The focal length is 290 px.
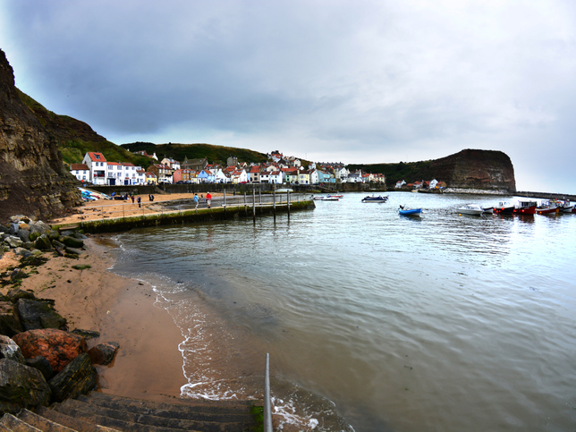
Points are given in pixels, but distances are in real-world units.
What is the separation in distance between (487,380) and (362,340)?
2486 mm

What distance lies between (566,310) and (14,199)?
29964 millimetres

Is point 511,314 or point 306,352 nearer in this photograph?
point 306,352

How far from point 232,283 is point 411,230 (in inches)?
798

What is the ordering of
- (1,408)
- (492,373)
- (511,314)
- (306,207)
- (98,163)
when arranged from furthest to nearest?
(98,163) > (306,207) > (511,314) > (492,373) > (1,408)

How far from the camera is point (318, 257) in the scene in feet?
51.2

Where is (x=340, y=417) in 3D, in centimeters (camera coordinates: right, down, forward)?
(84, 320, 464)

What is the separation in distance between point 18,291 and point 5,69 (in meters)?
26.6

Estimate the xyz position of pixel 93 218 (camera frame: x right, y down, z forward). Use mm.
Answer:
(-16460, 223, 25064)

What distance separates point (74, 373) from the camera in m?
4.76

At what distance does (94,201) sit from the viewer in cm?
3992

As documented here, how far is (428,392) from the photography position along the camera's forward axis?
522 cm

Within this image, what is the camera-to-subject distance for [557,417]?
4.70m

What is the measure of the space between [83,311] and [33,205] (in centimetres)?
2018

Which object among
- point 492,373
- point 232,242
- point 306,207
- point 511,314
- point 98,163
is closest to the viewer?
point 492,373

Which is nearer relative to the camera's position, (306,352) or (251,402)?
(251,402)

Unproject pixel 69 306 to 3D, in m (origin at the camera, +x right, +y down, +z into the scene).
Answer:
(-6.13, 2.54, 8.32)

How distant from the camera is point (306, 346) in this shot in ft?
22.0

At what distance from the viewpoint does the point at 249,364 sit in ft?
19.8

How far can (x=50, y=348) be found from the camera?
5117mm

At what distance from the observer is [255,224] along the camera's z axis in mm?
30292

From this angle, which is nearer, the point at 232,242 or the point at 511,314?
the point at 511,314

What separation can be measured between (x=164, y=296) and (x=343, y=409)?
7012mm
